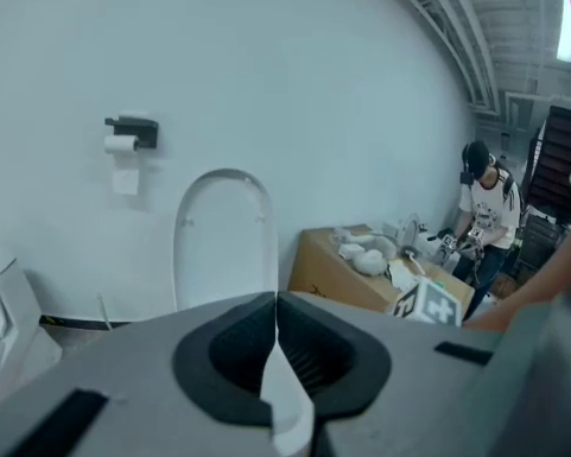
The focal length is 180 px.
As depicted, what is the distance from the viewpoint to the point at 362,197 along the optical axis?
1127 mm

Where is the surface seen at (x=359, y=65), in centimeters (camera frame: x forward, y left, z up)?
(71.5, -42.4, 87.3)

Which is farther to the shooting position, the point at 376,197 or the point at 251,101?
the point at 376,197

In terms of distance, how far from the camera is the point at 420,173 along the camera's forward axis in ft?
4.659

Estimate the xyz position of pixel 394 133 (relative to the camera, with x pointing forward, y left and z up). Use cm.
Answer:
(104.5, -77.3, 63.8)

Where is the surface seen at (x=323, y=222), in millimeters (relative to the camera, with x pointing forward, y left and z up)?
(1049, -224, 33)

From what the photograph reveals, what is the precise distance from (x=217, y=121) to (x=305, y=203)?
57.3 cm

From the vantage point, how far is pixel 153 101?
1.439 ft

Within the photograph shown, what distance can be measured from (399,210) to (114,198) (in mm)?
1891

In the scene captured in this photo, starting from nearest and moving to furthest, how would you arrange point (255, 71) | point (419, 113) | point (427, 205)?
point (255, 71) → point (419, 113) → point (427, 205)

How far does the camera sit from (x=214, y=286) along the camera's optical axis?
0.610 metres

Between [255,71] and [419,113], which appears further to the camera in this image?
[419,113]

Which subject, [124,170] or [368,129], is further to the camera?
[368,129]

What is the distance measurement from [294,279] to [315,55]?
120.0 cm

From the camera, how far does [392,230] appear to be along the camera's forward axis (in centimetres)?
115.8

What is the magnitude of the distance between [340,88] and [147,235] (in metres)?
1.143

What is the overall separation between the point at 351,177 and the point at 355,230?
0.337 meters

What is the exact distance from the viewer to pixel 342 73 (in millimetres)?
699

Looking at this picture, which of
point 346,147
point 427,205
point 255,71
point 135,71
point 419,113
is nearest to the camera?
point 135,71

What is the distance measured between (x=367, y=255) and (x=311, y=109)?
0.698 metres

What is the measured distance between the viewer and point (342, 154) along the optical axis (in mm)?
909

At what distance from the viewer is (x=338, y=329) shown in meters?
0.073

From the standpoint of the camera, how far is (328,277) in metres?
0.812
